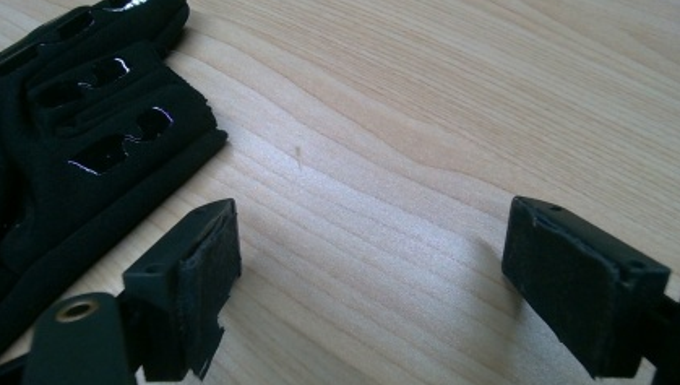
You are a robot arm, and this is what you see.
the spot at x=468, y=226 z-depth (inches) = 4.3
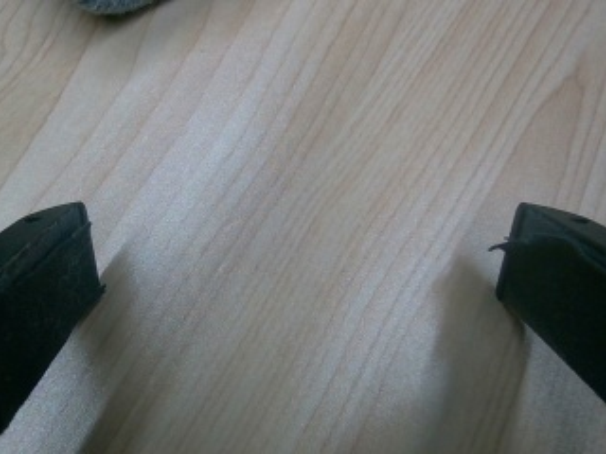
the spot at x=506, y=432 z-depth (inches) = 3.5
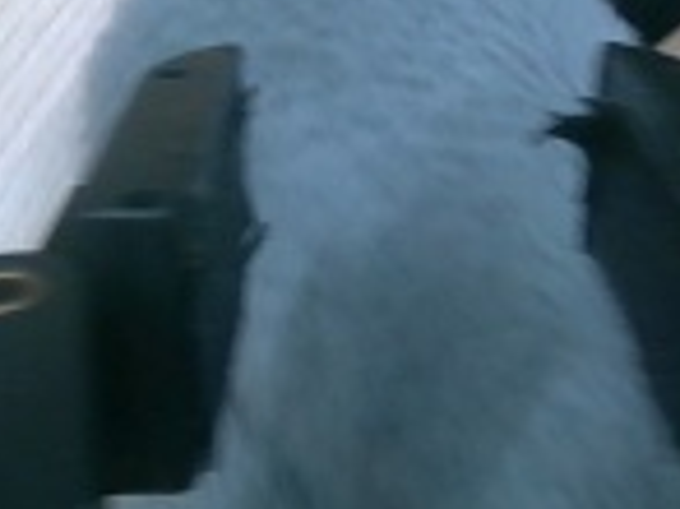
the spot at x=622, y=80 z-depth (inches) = 4.2
